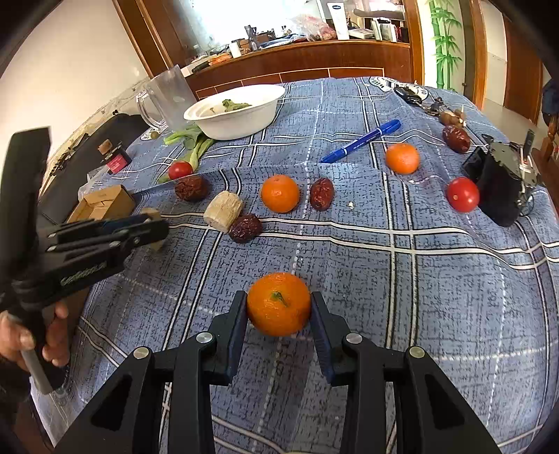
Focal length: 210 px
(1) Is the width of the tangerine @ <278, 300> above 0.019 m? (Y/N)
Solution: Y.
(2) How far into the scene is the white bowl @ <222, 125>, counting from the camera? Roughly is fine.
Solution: Approximately 0.25 m.
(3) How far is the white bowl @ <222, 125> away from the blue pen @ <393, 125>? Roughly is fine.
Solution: Approximately 0.22 m.
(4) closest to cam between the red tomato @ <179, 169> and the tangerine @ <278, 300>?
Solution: The tangerine.
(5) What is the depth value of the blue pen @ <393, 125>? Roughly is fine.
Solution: Approximately 0.21 m.
